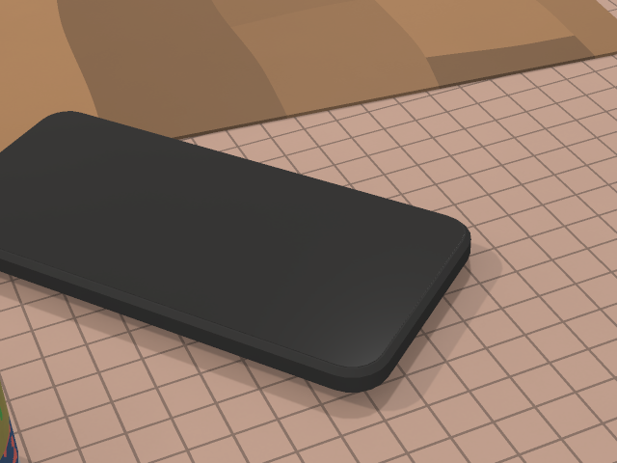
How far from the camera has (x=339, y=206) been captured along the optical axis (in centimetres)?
35.1

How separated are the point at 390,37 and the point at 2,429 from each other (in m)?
0.239

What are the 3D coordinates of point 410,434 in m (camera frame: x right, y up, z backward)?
(0.024, -0.048, -0.293)

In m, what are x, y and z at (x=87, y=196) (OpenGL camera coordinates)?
(-0.064, 0.010, -0.359)

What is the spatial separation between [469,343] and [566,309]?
0.097 feet

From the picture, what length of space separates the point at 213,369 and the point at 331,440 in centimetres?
3.9

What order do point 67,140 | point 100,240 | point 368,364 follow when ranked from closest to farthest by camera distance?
point 368,364, point 100,240, point 67,140

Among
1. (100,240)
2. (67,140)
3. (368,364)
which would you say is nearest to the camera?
(368,364)

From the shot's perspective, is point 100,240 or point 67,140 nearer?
point 100,240

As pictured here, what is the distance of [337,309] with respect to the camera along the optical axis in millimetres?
316

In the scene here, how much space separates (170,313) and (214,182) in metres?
0.057

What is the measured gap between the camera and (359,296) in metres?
0.320

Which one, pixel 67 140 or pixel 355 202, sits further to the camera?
pixel 67 140

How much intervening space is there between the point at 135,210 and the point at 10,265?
0.126 ft

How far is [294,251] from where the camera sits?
1.100ft

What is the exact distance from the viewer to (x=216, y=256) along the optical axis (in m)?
0.335

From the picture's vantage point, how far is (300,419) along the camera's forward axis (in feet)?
0.979

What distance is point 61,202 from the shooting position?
357 millimetres

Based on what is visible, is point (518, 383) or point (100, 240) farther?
point (100, 240)

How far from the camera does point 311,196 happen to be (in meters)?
0.355

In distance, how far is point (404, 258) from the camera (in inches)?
13.04

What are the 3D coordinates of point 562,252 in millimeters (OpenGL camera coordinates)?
(71, -6, -346)

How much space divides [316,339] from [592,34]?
19.5 cm
